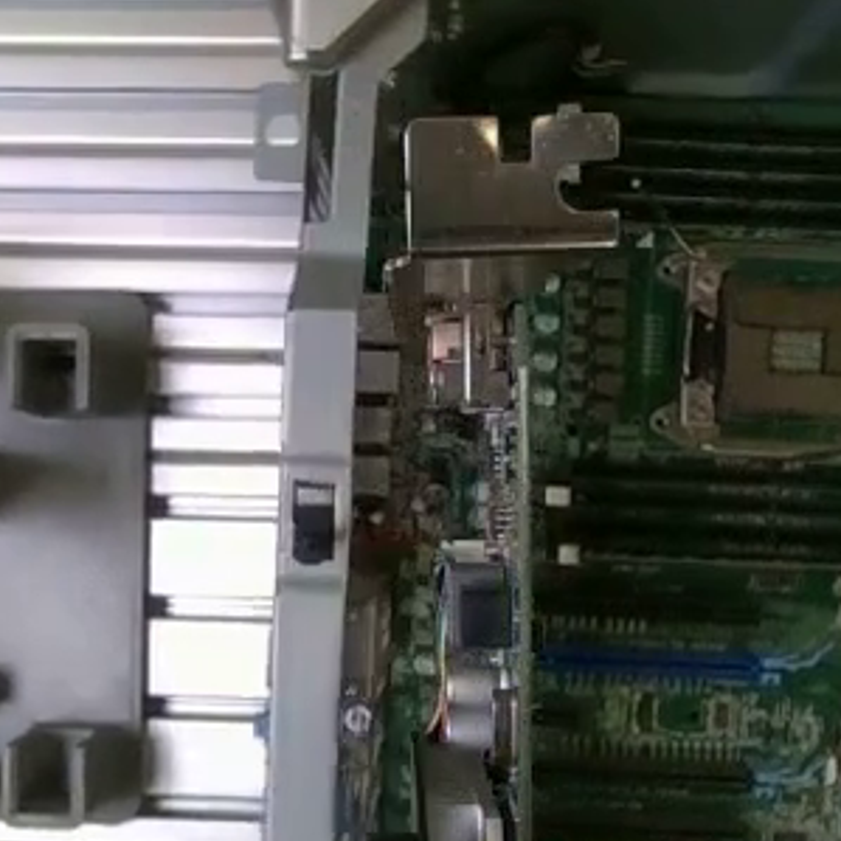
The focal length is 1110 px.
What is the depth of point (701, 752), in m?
0.404
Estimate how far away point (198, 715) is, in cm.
43.2
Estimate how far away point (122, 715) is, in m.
0.429
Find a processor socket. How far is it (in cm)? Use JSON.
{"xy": [811, 341], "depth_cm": 39.8}
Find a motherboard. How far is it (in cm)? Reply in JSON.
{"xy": [786, 580], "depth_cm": 40.1}
